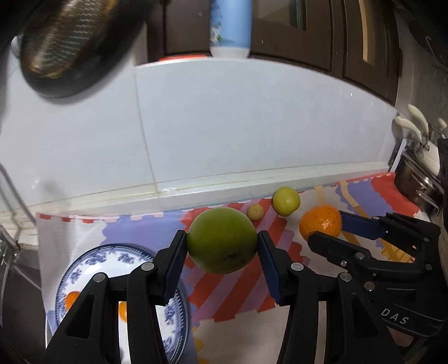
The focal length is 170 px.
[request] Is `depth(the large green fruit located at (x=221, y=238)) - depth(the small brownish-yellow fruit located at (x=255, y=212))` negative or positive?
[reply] Negative.
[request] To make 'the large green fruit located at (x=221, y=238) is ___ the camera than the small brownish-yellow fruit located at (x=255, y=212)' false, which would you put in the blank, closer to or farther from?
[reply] Farther from.
